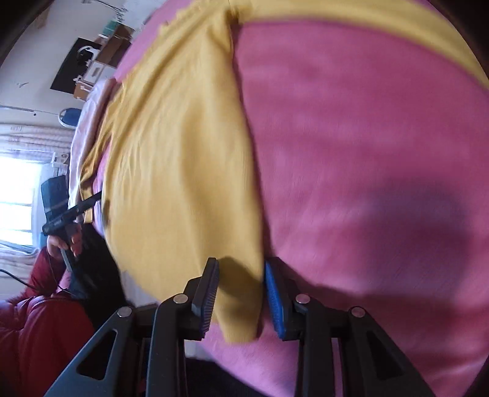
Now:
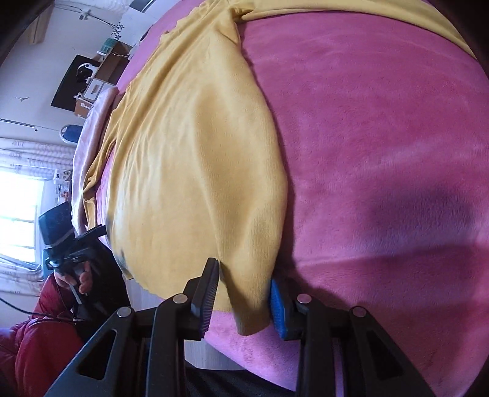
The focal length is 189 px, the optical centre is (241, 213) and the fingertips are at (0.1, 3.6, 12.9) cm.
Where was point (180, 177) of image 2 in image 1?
[167, 193]
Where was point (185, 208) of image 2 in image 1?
[171, 223]
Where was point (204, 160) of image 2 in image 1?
[188, 182]
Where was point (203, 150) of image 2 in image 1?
[188, 171]
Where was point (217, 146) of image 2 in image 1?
[200, 169]
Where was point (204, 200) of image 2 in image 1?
[188, 221]
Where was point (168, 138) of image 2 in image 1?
[158, 147]
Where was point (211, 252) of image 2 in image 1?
[192, 267]
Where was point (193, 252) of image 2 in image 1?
[177, 263]
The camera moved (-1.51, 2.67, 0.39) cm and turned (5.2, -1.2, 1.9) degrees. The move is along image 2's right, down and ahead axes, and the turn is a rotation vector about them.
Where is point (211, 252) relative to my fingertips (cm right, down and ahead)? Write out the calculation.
Match in image 1: (192, 267)
Lens distortion: too large to triangulate
Depth ≈ 13.6 cm
Right of the camera = (x − centre x) × depth / focal length = (211 − 241) × 13.6 / 189 = -2.2 cm
Down from the camera = (y − centre y) × depth / focal length = (252 − 213) × 13.6 / 189 = 2.8 cm
From the fingertips = (right, down, depth) − fingertips = (-2.2, 2.8, 13.6) − (0.1, 3.6, 12.9) = (-2.3, -0.8, 0.7) cm
Between the fingers? maybe
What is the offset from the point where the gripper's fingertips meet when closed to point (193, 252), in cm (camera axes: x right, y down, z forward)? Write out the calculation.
Match in image 1: (177, 263)
Lens distortion: small
With the camera's turn undone = (177, 263) rotated by (-5.2, 1.2, -1.9) degrees = (182, 284)
Shift in y = 284 − 252 = 32 px
Pixels from centre = 284 − 213 = 71 px
Depth = (focal length × move down − pixels from centre × move ahead) / shift = (189 × 2.67 − 71 × 0.39) / 32 = (504.63 − 27.69) / 32 = 476.94 / 32 = 14.9 cm
Right of the camera = (x − centre x) × depth / focal length = (193 − 241) × 14.9 / 189 = -3.8 cm
Down from the camera = (y − centre y) × depth / focal length = (252 − 213) × 14.9 / 189 = 3.1 cm
From the fingertips = (right, down, depth) − fingertips = (-3.8, 3.1, 14.9) − (0.1, 3.6, 12.9) = (-3.9, -0.5, 2.0) cm
Between the fingers? no
